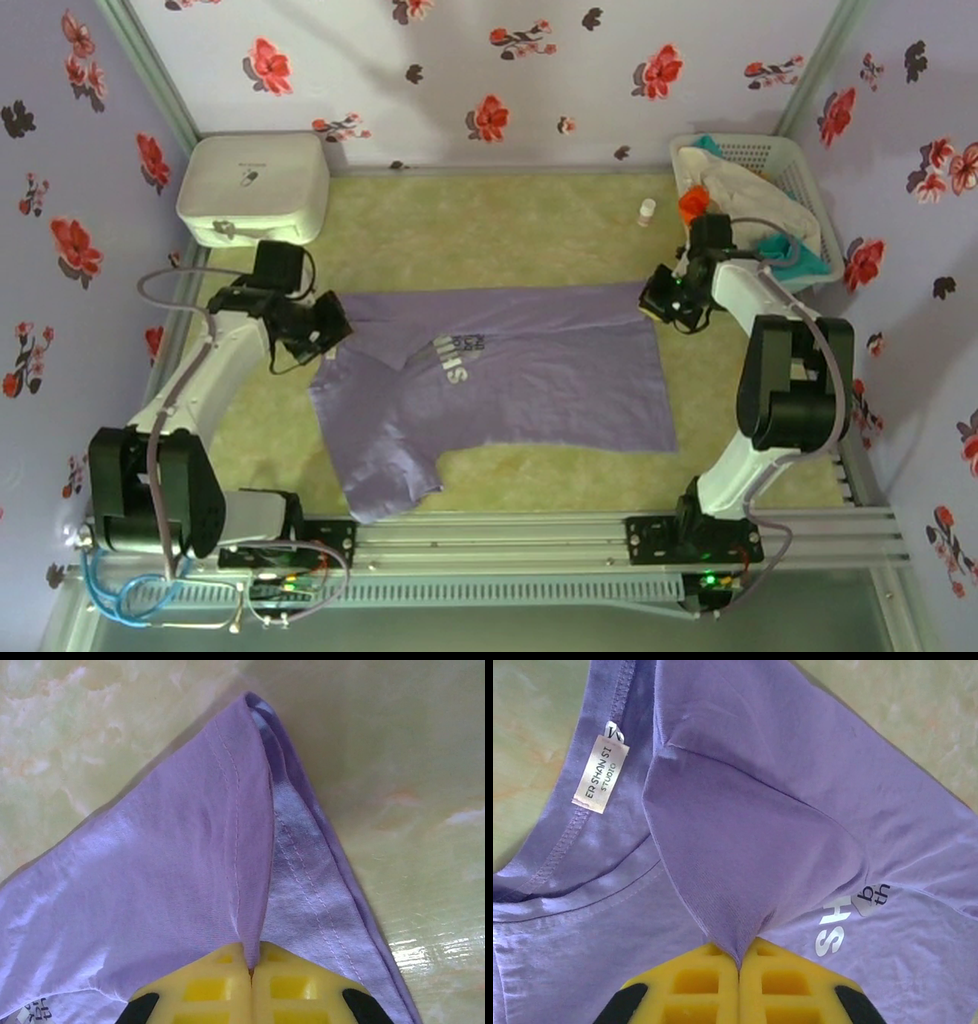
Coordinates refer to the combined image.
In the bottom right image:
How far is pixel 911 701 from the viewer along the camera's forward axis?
24.7 cm

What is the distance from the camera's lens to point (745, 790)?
18.2cm

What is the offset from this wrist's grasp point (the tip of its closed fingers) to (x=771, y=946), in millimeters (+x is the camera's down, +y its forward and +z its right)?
(-1, -13, 9)

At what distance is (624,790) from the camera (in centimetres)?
16.9

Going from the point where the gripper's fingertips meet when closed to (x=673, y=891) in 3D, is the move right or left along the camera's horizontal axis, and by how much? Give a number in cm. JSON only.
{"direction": "left", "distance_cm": 4.2}

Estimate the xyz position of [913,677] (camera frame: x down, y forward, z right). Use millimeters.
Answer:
(-135, 242, 146)

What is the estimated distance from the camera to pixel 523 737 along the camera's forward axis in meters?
0.143

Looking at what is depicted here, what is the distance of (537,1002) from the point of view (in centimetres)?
17.5

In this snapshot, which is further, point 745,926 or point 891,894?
point 891,894

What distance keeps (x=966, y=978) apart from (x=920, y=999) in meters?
0.100

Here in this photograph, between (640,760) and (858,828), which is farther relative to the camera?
(858,828)

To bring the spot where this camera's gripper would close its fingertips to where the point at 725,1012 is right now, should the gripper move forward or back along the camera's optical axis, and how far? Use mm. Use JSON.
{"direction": "back", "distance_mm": 40}

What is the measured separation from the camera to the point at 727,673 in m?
0.172

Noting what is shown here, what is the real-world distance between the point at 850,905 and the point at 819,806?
107mm

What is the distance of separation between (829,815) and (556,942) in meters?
0.201

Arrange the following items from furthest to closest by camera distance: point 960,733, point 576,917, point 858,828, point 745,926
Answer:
point 960,733, point 858,828, point 576,917, point 745,926

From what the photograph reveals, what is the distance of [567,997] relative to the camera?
0.182m

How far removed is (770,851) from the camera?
17.2 cm

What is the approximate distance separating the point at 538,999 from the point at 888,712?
31.9cm

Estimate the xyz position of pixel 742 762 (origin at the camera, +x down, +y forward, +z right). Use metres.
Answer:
(-0.049, 0.184, 0.004)

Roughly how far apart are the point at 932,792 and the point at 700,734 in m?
0.236

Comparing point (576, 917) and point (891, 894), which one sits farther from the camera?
point (891, 894)

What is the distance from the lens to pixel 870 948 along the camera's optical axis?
0.302 m

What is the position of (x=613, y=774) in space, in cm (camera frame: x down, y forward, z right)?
(-3.7, 16.4, -6.8)

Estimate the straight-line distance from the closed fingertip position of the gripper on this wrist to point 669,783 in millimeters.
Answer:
93

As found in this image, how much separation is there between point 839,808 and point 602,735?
0.567 ft

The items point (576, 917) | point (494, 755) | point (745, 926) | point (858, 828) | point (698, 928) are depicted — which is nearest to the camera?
point (745, 926)
